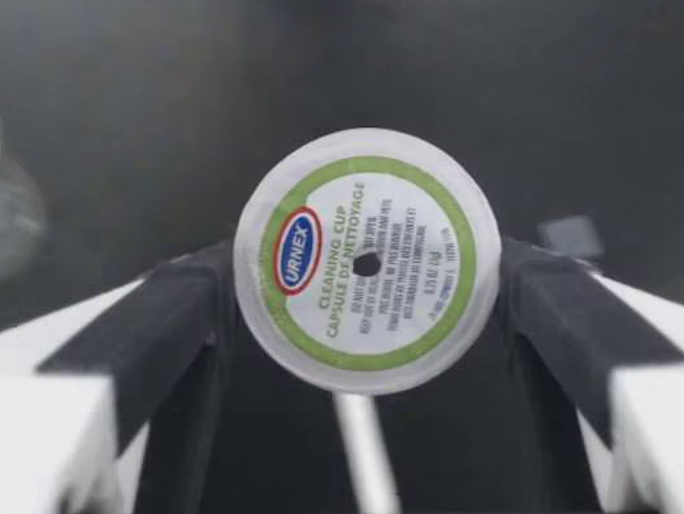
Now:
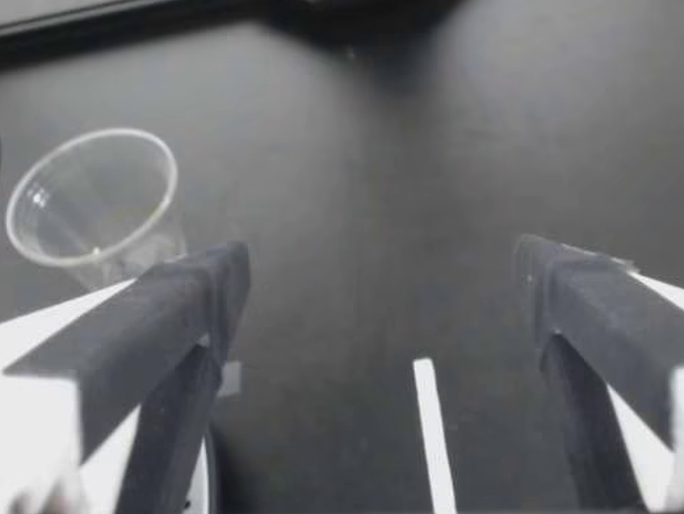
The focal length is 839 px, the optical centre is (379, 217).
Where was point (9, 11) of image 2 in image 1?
out of view
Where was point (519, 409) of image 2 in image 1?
[453, 389]
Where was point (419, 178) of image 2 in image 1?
[316, 84]
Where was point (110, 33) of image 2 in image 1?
out of view
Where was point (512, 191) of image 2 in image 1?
[433, 95]
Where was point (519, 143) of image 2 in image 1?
[439, 28]
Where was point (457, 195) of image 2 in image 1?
[365, 105]
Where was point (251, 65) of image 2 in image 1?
out of view
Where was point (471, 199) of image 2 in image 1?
[383, 109]
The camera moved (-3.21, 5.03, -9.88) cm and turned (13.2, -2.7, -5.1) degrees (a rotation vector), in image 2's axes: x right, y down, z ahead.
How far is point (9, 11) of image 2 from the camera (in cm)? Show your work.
Match in image 1: out of view, so can't triangulate
Estimated depth ≈ 65.6 cm
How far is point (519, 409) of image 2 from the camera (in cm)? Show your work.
Match in image 1: (453, 389)
Lens distortion: small
With the camera's turn undone = (453, 389) rotated by (-13.2, 2.7, 5.1) degrees = (475, 614)
Disparity in y = 614 − 409 = 205 px
Pixels from centre = 614 − 217 = 397 px
Depth = (focal length × move down − pixels from centre × move ahead) / disparity = (839 × 5.03 − 397 × (-9.88)) / 205 = (4220.17 − (-3922.36)) / 205 = 8142.53 / 205 = 39.7 cm
